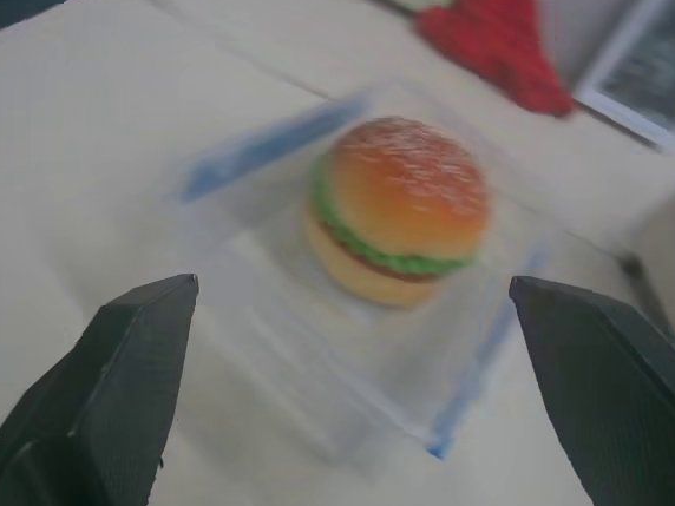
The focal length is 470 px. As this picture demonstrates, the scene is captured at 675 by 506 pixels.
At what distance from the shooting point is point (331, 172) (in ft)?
0.75

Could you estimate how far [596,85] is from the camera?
53.7cm

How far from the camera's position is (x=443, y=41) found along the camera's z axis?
494 mm

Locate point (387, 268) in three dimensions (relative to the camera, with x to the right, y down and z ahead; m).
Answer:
(0.023, 0.007, 0.220)

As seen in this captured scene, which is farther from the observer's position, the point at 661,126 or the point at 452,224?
the point at 661,126

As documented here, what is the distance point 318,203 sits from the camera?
0.764 feet

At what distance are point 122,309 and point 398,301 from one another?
0.571 feet

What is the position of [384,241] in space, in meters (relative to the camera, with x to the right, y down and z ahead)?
(0.021, -0.005, 0.215)

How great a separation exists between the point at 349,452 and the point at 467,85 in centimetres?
38.9

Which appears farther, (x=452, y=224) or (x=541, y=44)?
(x=541, y=44)

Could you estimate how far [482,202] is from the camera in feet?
0.72

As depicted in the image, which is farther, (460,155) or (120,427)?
(460,155)

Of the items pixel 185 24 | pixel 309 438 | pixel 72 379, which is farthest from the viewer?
pixel 185 24

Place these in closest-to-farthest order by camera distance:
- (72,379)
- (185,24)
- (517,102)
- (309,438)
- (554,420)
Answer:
(72,379) < (554,420) < (309,438) < (185,24) < (517,102)

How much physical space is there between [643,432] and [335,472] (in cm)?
13.8

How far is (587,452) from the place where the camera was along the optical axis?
0.07 meters

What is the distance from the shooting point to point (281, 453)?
0.18 m

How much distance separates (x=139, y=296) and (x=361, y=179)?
151mm

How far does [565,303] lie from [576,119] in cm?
50.5

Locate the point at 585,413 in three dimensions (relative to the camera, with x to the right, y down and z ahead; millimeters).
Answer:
(40, 26, 76)

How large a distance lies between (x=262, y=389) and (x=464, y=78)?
39.5 cm

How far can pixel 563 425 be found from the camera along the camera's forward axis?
81mm

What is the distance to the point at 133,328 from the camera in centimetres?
7.0
